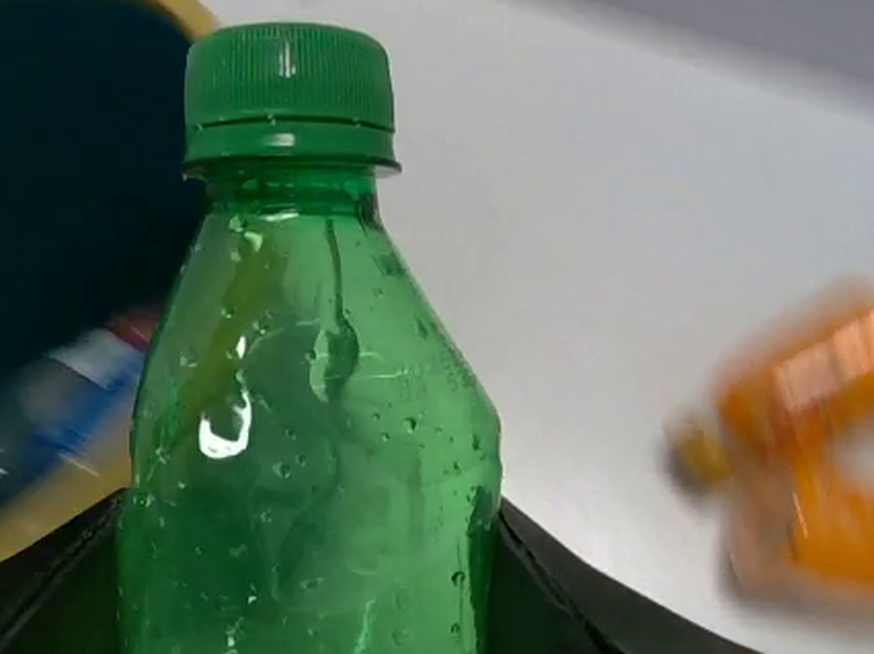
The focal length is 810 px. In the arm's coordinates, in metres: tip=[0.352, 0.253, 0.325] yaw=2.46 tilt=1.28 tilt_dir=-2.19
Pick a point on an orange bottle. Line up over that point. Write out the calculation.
Orange bottle: at (848, 365)
Going straight down, the gripper lands at: (311, 509)
Offset right in the image ≈ 0.197 m
Offset up in the image ≈ 0.127 m
Image right, in the arm's axes = (cos(yaw), sin(yaw)) = (cos(2.46), sin(2.46)) = (-0.777, 0.630)
Image up, in the arm's axes = (-sin(yaw), cos(yaw)) = (-0.630, -0.777)
Move = offset right * image right + offset up * image up = 0.197 * (-0.777, 0.630) + 0.127 * (-0.630, -0.777) = (-0.233, 0.025) m
Target = tip + move = (0.352, 0.253) + (-0.233, 0.025) = (0.119, 0.278) m
Distance to move = sqrt((-0.233)^2 + 0.025^2) = 0.234 m
Lined up to begin with (within 0.02 m)? 0.234 >= 0.02, so no
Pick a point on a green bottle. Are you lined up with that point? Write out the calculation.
Green bottle: at (314, 501)
Going straight down, the gripper lands at: (311, 509)
Offset right in the image ≈ 0.013 m
Offset up in the image ≈ -0.011 m
Image right, in the arm's axes = (cos(yaw), sin(yaw)) = (cos(2.46), sin(2.46)) = (-0.777, 0.630)
Image up, in the arm's axes = (-sin(yaw), cos(yaw)) = (-0.630, -0.777)
Move = offset right * image right + offset up * image up = 0.013 * (-0.777, 0.630) + (-0.011) * (-0.630, -0.777) = (-0.003, 0.017) m
Target = tip + move = (0.352, 0.253) + (-0.003, 0.017) = (0.349, 0.270) m
Distance to move = sqrt((-0.003)^2 + 0.017^2) = 0.017 m
Lined up (within 0.02 m)? 0.017 < 0.02, so yes
